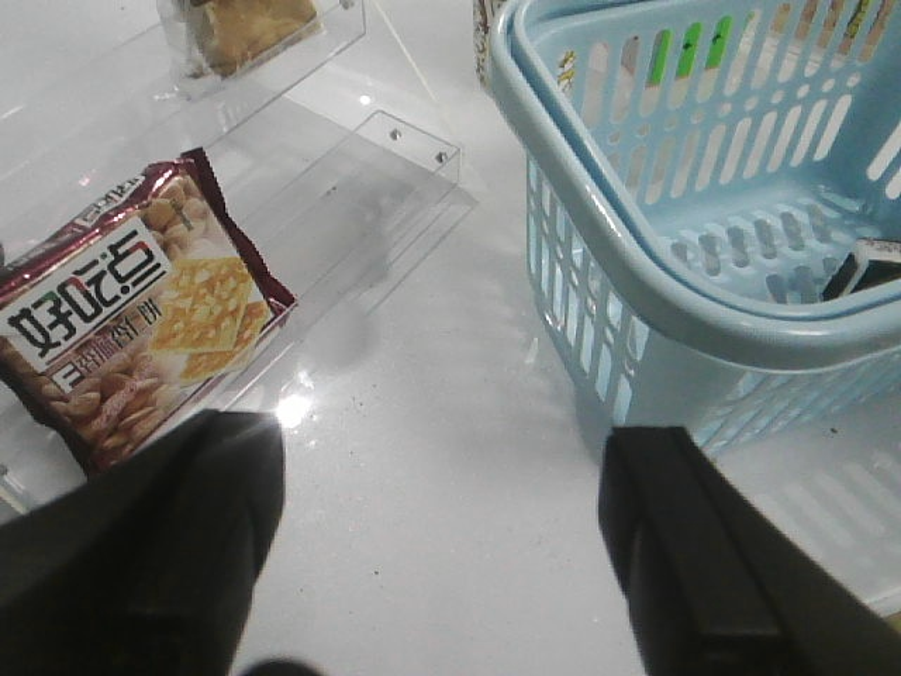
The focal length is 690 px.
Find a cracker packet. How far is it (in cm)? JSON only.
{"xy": [148, 299], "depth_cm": 35.3}
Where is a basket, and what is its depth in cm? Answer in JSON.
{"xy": [711, 141], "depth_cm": 45.3}
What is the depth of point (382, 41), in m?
0.647
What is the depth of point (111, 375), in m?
0.349
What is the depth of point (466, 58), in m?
0.628
